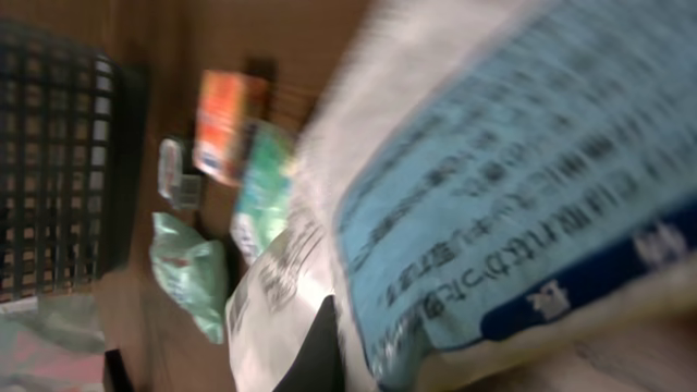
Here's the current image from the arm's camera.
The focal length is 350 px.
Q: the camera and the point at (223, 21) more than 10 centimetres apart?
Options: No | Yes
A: Yes
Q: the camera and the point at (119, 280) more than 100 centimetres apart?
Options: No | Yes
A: No
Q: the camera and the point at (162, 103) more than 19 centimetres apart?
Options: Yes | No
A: Yes
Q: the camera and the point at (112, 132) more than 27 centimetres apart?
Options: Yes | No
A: Yes
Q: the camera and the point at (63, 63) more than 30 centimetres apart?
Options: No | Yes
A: Yes
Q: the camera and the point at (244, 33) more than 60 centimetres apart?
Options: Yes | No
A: No
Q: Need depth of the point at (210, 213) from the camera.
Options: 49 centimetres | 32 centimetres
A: 32 centimetres
